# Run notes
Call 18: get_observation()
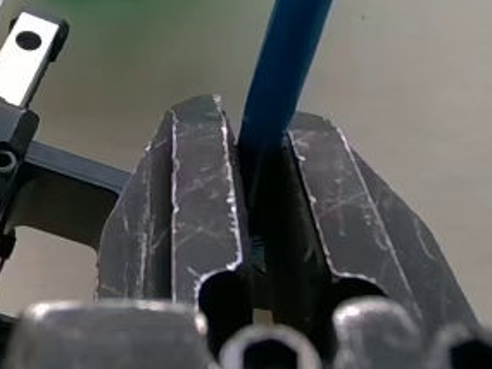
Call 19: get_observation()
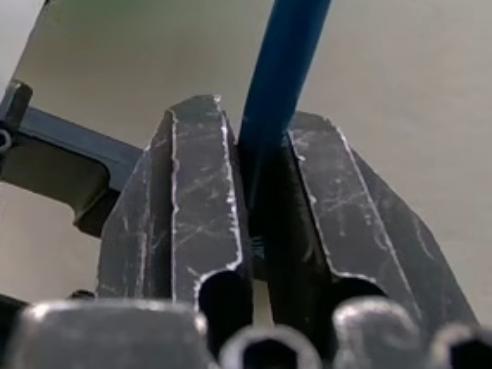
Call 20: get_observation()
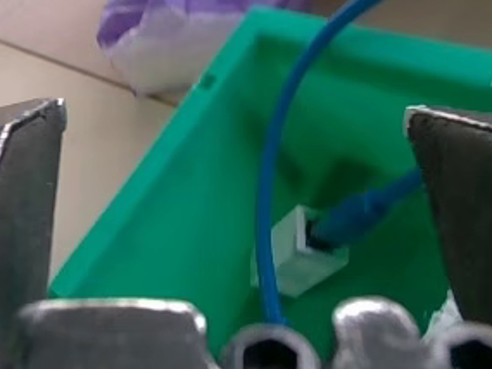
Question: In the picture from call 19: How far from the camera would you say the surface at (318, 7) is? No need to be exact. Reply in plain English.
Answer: Along the camera's viewing axis, the surface at (318, 7) is 7 cm out.

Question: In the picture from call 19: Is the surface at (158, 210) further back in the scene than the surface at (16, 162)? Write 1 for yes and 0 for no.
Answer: 0

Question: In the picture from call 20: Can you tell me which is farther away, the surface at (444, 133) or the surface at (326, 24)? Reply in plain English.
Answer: As for the surface at (444, 133) and the surface at (326, 24), the farther away is the surface at (326, 24).

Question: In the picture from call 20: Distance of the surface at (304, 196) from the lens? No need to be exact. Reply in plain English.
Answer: Measured from the camera, the surface at (304, 196) is 27 cm away.

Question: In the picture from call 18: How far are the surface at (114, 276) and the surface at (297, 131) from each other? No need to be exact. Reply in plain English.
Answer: The 3D distance between the surface at (114, 276) and the surface at (297, 131) comes to 3 cm.

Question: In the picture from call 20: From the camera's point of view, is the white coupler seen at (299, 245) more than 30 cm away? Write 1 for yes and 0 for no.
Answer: 0

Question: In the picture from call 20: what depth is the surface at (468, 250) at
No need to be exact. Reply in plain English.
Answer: As far as I can tell, the surface at (468, 250) is 9 cm from the camera.

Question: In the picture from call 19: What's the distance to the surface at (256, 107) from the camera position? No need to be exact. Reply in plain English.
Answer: As far as I can tell, the surface at (256, 107) is 8 cm from the camera.

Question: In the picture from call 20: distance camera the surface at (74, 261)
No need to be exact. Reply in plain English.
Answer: Seen from the camera, the surface at (74, 261) lies at a depth of 21 cm.

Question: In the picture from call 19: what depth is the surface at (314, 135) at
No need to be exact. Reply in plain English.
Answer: Along the camera's viewing axis, the surface at (314, 135) is 8 cm out.

